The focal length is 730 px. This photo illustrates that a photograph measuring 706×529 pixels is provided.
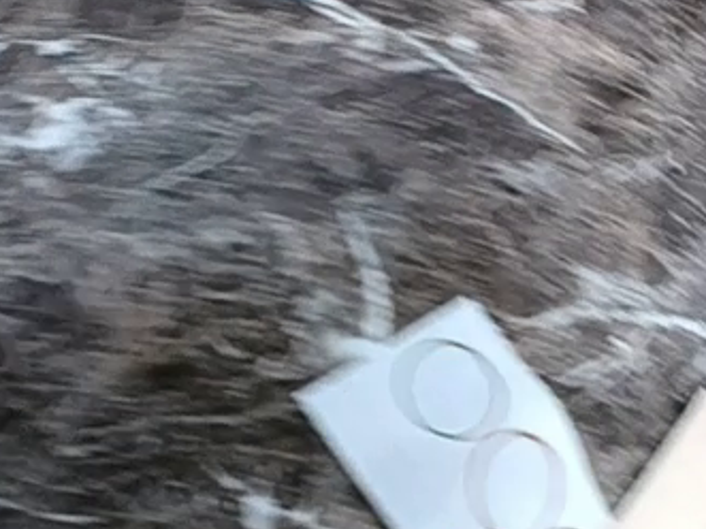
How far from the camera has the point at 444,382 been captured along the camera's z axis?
0.215 meters

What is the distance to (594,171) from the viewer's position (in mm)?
279

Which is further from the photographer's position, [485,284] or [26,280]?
[485,284]

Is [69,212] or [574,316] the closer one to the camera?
[69,212]

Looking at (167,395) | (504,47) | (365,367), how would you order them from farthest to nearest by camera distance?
(504,47), (365,367), (167,395)

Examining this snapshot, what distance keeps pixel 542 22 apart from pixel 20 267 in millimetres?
239

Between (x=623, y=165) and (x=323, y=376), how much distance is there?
0.161 m

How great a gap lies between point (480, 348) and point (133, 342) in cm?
10.6

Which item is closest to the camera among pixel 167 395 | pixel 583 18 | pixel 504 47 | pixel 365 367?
pixel 167 395

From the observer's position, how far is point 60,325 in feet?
0.626

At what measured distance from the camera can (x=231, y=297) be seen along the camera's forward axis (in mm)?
210

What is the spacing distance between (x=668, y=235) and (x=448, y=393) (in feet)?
0.424

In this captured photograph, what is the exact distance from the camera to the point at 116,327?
196 millimetres

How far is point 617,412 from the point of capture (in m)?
0.236

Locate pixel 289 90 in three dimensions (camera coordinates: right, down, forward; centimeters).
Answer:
(-2.2, -6.0, 24.8)

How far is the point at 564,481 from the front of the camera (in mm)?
214

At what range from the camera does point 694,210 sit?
0.290 metres

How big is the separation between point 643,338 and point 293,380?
0.433ft

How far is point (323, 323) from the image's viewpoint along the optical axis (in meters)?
0.216

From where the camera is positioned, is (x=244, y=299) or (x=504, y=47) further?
(x=504, y=47)

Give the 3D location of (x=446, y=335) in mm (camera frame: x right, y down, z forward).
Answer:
(29, 22, 226)

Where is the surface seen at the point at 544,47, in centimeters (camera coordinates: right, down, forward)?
(8.3, -9.4, 30.1)

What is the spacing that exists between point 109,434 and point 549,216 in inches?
6.64
